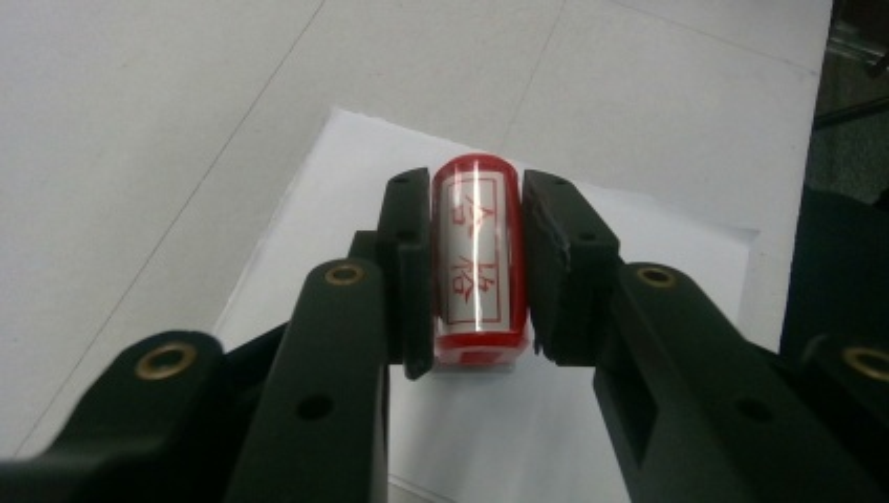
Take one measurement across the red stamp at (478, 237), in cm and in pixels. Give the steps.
Physical size ≈ 4.8 cm
Opposite edges: (476, 153), (482, 365)
Size in the image = √((482 - 476)² + (365 - 153)²) = 212 px
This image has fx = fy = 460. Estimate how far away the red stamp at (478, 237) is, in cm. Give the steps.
Depth = focal length · physical size / size in the image = 460 · 4.8 / 212 = 10.4 cm
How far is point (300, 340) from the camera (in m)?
0.06
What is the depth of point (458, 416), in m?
0.13
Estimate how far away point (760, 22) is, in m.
0.19
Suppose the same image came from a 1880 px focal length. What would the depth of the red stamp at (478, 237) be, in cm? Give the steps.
Depth = focal length · physical size / size in the image = 1880 · 4.8 / 212 = 42.6 cm
